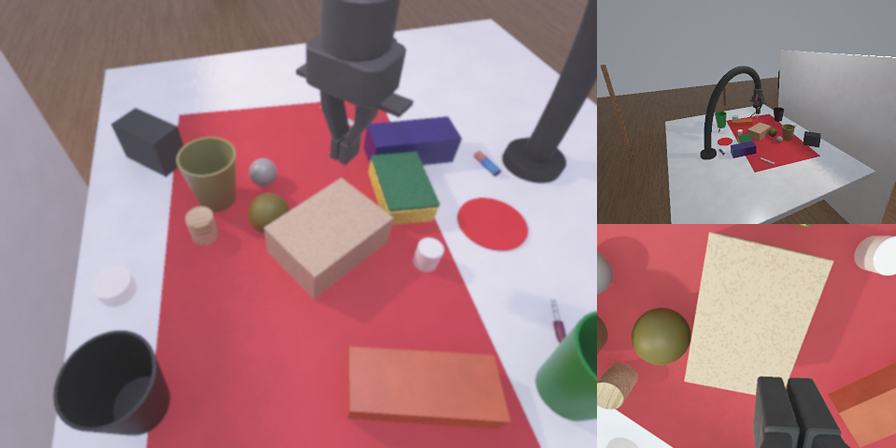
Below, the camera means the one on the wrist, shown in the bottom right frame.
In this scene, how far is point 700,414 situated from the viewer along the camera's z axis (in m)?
0.300

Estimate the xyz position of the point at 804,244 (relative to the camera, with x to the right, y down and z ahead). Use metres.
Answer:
(0.055, -0.088, 0.217)

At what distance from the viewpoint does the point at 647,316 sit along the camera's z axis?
0.646 feet

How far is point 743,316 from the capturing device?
0.613 ft

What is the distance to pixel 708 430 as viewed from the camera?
31.2cm

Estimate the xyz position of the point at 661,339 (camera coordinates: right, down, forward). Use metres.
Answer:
(-0.075, 0.003, 0.192)

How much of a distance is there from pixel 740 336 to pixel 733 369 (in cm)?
3.5

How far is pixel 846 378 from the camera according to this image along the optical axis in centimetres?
28.5

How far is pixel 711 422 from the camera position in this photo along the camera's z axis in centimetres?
30.6

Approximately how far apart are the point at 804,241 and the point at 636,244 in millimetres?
162

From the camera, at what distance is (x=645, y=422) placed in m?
0.302

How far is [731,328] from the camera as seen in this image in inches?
7.52

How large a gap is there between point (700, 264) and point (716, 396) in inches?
6.50

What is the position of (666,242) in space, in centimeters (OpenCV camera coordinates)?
(-7.7, -9.1, 20.8)

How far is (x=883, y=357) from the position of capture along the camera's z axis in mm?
275
